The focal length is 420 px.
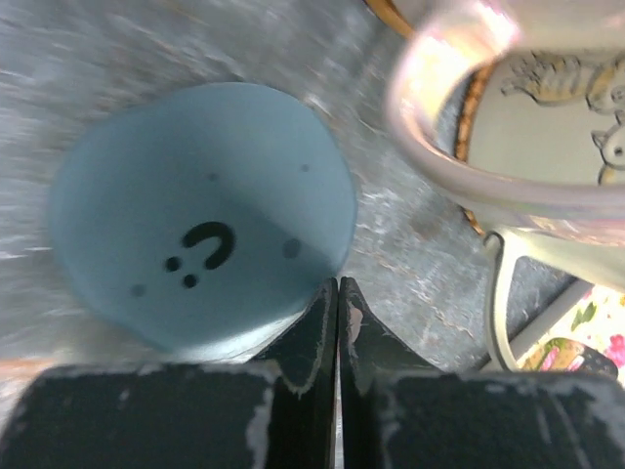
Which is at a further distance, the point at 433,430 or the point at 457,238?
the point at 457,238

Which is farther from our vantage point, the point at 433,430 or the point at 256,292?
the point at 256,292

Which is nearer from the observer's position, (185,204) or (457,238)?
(185,204)

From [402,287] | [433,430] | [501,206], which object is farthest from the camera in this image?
[402,287]

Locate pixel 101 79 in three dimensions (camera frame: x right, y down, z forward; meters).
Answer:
(-0.048, -0.035, 0.099)

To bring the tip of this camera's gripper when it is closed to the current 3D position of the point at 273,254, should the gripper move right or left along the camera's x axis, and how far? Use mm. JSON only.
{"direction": "left", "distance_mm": 21}

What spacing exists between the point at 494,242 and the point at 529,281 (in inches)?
3.57

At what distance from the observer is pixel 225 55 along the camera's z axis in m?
0.112

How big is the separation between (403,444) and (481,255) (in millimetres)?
185

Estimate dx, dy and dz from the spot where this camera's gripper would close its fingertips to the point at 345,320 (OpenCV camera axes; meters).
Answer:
(-0.001, 0.002, -0.044)

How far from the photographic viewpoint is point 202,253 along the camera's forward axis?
0.399 feet

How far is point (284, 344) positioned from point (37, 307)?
0.208 ft

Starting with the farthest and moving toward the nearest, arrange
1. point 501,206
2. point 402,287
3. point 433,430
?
point 402,287 > point 501,206 > point 433,430

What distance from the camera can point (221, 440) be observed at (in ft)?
0.105

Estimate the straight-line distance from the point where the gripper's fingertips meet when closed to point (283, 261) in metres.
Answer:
0.025

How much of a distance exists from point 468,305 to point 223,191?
0.142 meters

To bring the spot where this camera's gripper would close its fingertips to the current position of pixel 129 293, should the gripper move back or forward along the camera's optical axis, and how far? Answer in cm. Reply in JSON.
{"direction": "back", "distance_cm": 3.4}

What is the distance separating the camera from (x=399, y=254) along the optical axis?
16.9cm

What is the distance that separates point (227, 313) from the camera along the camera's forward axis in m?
0.131

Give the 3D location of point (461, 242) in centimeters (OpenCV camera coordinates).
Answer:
(6.8, 0.4, 18.8)

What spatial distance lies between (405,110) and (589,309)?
0.262m

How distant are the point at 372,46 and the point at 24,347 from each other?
0.420ft

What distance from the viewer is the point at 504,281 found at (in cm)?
15.9

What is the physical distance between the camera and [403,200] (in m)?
0.161

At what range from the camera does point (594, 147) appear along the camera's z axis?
0.120 m

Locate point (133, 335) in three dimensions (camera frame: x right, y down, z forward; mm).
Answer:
(-50, 28, 122)

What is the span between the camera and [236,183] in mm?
121
